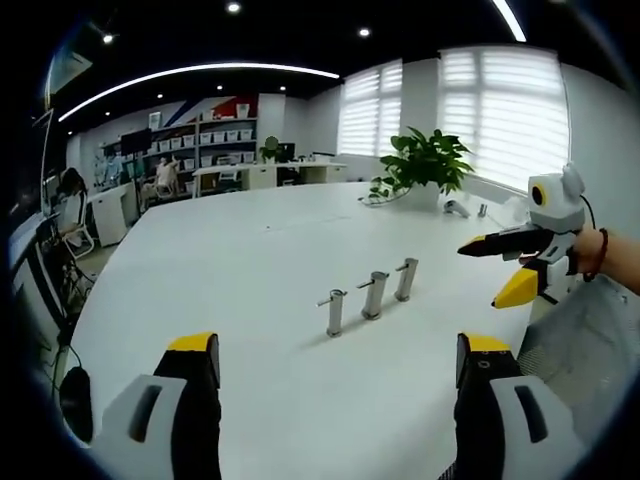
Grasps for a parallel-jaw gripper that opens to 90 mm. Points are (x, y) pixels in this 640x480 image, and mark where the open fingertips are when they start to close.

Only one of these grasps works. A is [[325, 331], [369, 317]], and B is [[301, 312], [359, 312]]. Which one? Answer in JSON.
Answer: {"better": "B", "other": "slips"}

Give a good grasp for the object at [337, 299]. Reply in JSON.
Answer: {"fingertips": [[318, 300], [347, 331]]}

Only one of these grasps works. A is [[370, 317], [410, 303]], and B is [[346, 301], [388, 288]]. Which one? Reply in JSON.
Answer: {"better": "B", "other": "misses"}

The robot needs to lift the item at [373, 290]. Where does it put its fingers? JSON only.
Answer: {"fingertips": [[353, 307], [389, 289]]}

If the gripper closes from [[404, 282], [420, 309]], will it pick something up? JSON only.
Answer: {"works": false, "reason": "finger_hits_object"}

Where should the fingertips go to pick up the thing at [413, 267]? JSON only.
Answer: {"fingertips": [[388, 273], [424, 282]]}

